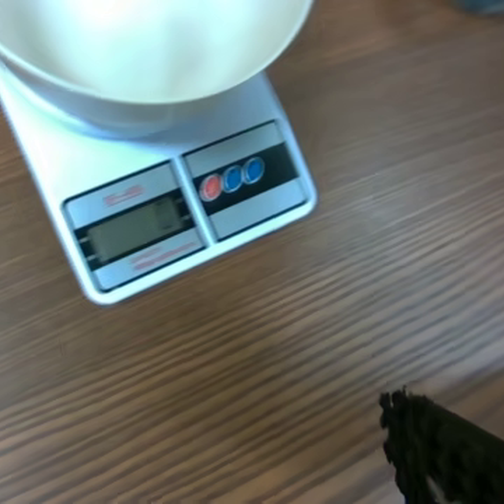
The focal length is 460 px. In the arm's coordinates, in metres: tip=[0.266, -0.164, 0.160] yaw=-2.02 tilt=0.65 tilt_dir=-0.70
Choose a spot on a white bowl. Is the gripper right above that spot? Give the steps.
White bowl: pixel (143, 56)
Where the gripper would land: (129, 361)
Gap right in the picture ~ 0.001 m
Gap up in the picture ~ 0.167 m
Picture right, in the arm's axes = (cos(yaw), sin(yaw)) = (cos(-2.02), sin(-2.02)) = (-0.434, -0.901)
Picture up, in the arm's axes = (-sin(yaw), cos(yaw)) = (0.901, -0.434)
Move = gap right * picture right + gap up * picture up = 0.001 * (-0.434, -0.901) + 0.167 * (0.901, -0.434) = (0.150, -0.073) m
New position = tip + move = (0.266, -0.164) + (0.150, -0.073) = (0.416, -0.237) m
Length of the move = sqrt(0.150**2 + (-0.073)**2) = 0.167 m
Lined up (within 0.02 m)? 0.167 >= 0.02, so no
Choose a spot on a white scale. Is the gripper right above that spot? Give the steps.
White scale: pixel (156, 223)
Where the gripper would land: (129, 361)
Gap right in the picture ~ 0.011 m
Gap up in the picture ~ 0.078 m
Picture right, in the arm's axes = (cos(yaw), sin(yaw)) = (cos(-2.02), sin(-2.02)) = (-0.434, -0.901)
Picture up, in the arm's axes = (-sin(yaw), cos(yaw)) = (0.901, -0.434)
Move = gap right * picture right + gap up * picture up = 0.011 * (-0.434, -0.901) + 0.078 * (0.901, -0.434) = (0.066, -0.044) m
New position = tip + move = (0.266, -0.164) + (0.066, -0.044) = (0.332, -0.208) m
Length of the move = sqrt(0.066**2 + (-0.044)**2) = 0.079 m
Lined up (within 0.02 m)? 0.079 >= 0.02, so no
